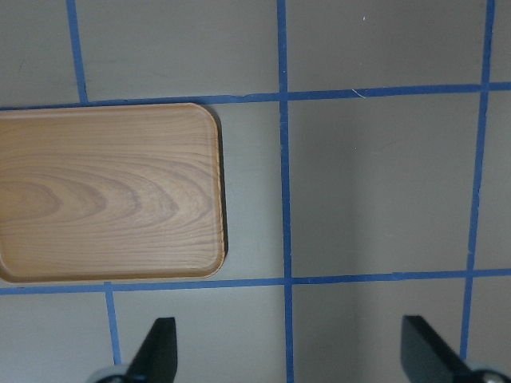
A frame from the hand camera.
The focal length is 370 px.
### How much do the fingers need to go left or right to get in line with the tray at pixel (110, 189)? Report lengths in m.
0.202 m left.

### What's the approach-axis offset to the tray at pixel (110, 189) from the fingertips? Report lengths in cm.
~31.5 cm.

